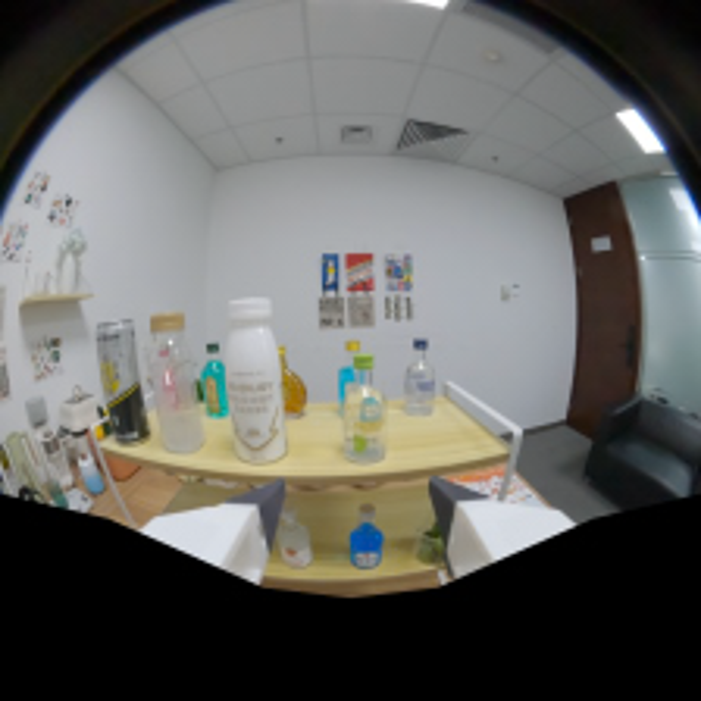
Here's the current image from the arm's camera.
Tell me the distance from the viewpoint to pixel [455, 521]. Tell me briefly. Along the camera's viewing axis, pixel [455, 521] is 3.4 inches out.
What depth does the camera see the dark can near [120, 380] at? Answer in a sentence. From where the picture was taken, the dark can near [120, 380] is about 8.5 inches away.
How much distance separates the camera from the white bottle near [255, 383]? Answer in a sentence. In camera coordinates, the white bottle near [255, 383] has a depth of 8.6 inches.
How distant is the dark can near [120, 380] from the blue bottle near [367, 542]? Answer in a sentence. Measured in 3D, the distance from the blue bottle near [367, 542] to the dark can near [120, 380] is 12.9 inches.
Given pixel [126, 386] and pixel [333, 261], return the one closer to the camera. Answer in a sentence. For pixel [126, 386] versus pixel [333, 261], closer to the camera is pixel [126, 386].
